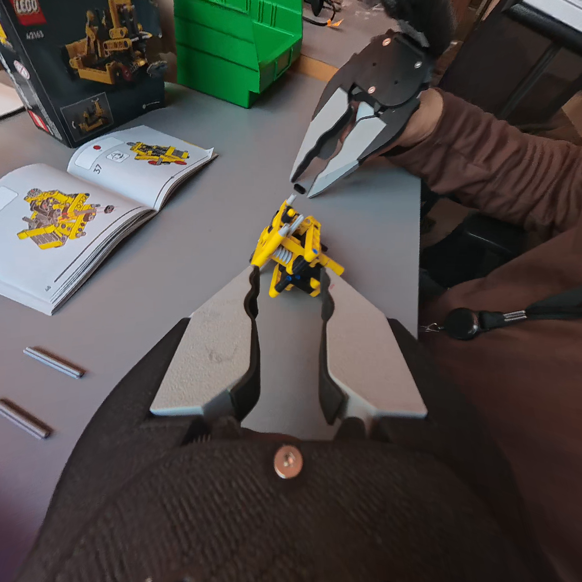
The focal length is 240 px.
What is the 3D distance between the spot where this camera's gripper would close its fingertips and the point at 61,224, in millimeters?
190

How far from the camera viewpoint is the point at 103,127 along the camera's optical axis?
0.917 ft

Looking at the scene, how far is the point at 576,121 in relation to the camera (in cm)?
320.9

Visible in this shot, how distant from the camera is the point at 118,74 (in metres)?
0.263

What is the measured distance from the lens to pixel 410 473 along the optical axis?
0.048 metres

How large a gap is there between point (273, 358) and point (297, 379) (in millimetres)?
24

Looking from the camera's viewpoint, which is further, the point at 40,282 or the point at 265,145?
the point at 265,145

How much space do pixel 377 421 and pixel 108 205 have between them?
254 mm

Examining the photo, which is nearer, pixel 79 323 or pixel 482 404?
pixel 79 323

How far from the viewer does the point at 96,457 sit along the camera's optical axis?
0.054 meters

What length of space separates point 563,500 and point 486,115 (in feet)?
1.232

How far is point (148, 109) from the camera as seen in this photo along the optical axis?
320 millimetres

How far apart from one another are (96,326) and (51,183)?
0.445ft

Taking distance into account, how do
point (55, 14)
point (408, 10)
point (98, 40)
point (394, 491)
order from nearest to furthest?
point (394, 491)
point (408, 10)
point (55, 14)
point (98, 40)

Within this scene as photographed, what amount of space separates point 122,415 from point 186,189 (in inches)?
9.98

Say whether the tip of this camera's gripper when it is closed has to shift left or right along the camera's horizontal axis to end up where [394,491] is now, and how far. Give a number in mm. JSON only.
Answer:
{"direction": "right", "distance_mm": 20}

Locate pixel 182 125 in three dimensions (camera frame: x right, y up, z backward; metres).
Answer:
(-0.143, 0.217, -0.321)

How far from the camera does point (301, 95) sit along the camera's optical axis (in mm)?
429

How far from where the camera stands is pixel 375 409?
0.063 meters

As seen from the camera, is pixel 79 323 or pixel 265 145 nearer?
pixel 79 323

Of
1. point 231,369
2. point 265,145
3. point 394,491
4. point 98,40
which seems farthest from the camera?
point 265,145

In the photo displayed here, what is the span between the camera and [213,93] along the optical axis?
369mm

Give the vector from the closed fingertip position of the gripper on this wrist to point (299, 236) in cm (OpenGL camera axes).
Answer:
(0.7, 2.9, -4.5)

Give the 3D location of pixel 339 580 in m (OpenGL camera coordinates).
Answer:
(0.007, -0.044, -0.037)

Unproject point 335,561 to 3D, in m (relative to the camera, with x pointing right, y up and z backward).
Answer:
(0.007, -0.042, -0.038)

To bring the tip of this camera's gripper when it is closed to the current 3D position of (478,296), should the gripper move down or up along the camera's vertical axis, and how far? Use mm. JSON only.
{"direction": "down", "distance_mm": 21}

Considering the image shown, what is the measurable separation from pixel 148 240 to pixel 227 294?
160 millimetres
